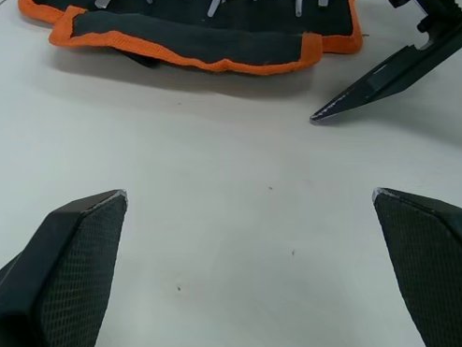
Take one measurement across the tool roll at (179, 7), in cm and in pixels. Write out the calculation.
True span ≈ 21.0 cm
Opposite edges: (20, 7), (353, 7)
Apparent span = 353 - 20 = 333 px
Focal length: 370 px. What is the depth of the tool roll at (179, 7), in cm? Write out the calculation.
Distance = focal length · true span / apparent span = 370 · 21.0 / 333 = 23.3 cm
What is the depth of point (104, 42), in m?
0.191
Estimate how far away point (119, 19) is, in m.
0.202
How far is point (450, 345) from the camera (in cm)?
7.0
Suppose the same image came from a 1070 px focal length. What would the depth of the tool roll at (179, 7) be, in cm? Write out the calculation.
Distance = focal length · true span / apparent span = 1070 · 21.0 / 333 = 67.5 cm
